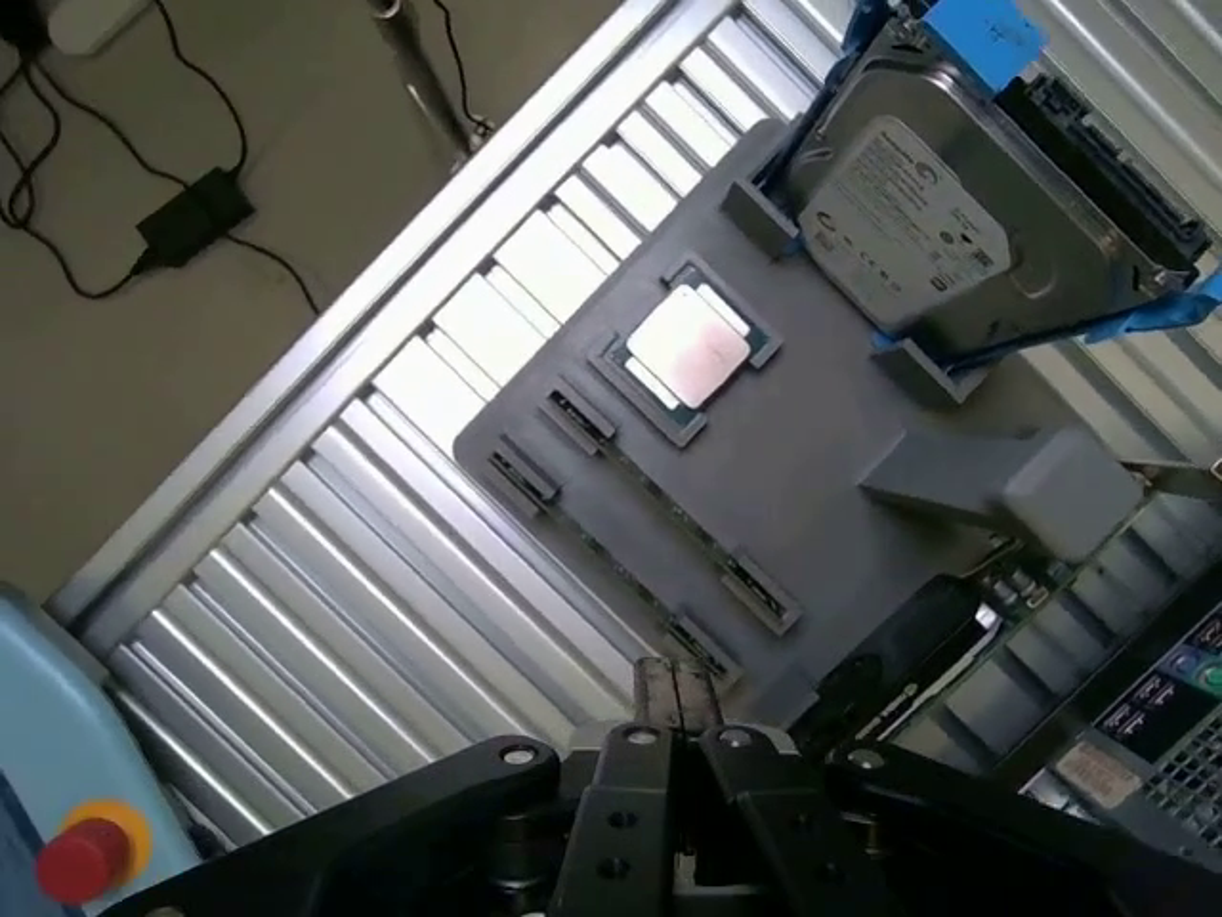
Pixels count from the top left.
I'd like to know the width of the black adapter at (x=189, y=218). In cm, please. 9.3 centimeters.
Can you estimate how far the fixture at (x=802, y=476) is from the black adapter at (x=189, y=218), in cm? 123.5 centimeters.
which one closer to camera, the fixture at (x=802, y=476) or the black adapter at (x=189, y=218)? The fixture.
What's the end-to-end length of the black adapter at (x=189, y=218), in cm? 20.2 centimeters.
